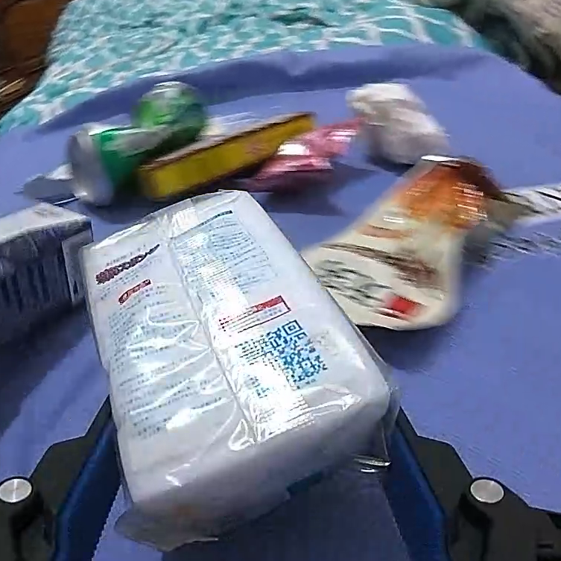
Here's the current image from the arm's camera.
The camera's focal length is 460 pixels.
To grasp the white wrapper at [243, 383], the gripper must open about 0.060 meters.
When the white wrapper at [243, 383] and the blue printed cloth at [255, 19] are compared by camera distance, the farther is the blue printed cloth.
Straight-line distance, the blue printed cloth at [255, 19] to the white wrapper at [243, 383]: 1.287 meters.
